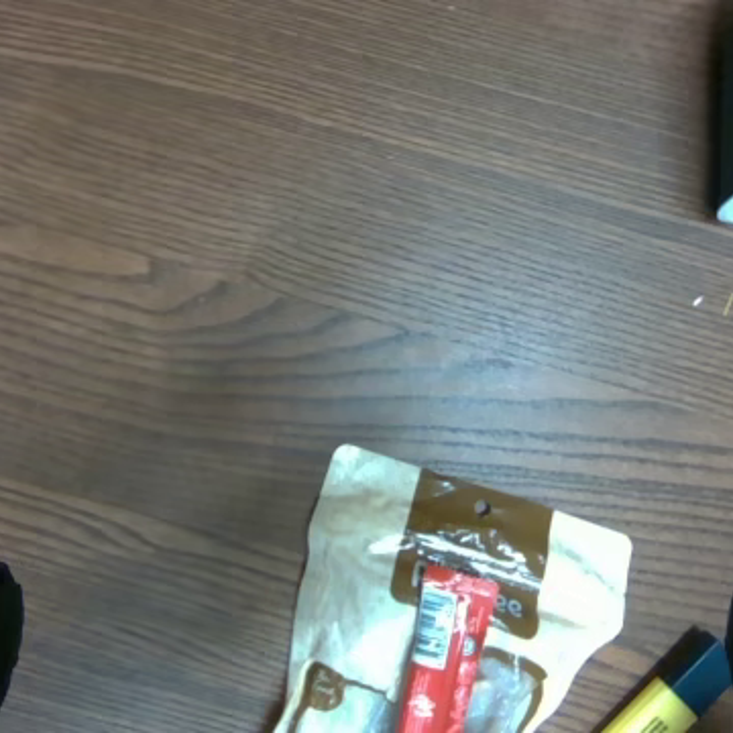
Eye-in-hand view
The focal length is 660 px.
The yellow highlighter is how far from the camera? Answer in inches.
=> 12
How far off are the gripper fingertips from the packet @ (406, 520)? Answer in inches.
=> 9
Estimate how far the yellow highlighter sits to the left or right of the gripper tips. Answer in inches.
=> right by 6
